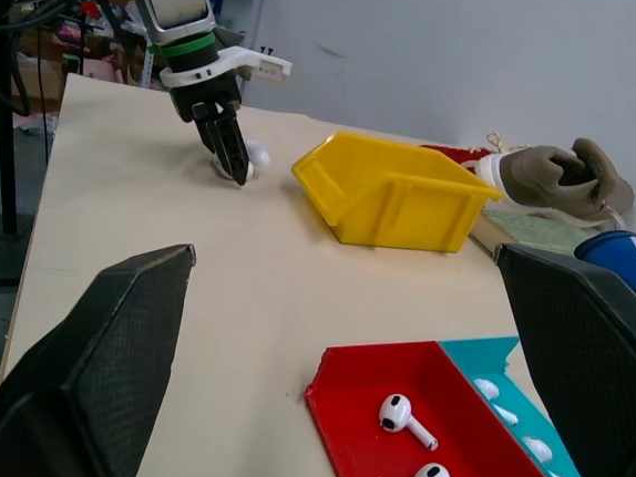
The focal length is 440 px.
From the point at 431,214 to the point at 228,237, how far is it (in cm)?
19.4

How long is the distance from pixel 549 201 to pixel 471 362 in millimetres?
409

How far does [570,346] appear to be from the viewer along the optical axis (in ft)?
0.238

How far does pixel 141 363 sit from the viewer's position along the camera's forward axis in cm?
7.1

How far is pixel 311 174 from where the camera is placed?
44.8cm

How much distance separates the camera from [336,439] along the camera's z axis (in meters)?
0.214

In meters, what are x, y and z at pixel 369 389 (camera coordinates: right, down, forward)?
(0.029, 0.085, 0.249)

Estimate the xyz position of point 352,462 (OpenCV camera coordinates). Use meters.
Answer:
(0.016, 0.105, 0.206)

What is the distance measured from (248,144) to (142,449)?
1.424 ft

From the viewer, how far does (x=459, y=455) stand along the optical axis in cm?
22.5

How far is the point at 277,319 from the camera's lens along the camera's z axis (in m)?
0.286

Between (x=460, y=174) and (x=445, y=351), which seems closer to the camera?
(x=445, y=351)

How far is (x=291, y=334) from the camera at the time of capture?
0.908 ft

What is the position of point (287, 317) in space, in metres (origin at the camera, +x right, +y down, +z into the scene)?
(-0.020, 0.052, 0.292)

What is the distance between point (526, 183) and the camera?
57.5 cm

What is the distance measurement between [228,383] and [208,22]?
29.8 centimetres

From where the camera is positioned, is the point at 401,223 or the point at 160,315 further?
the point at 401,223

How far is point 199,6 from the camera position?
35.9 cm

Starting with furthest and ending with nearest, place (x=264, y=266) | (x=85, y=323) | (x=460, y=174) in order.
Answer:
(x=460, y=174) > (x=264, y=266) > (x=85, y=323)

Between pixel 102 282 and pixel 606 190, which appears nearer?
pixel 102 282

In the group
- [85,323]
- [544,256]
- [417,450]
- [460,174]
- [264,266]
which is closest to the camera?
[85,323]

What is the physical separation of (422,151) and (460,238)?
0.403ft

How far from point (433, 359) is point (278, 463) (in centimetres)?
10.4
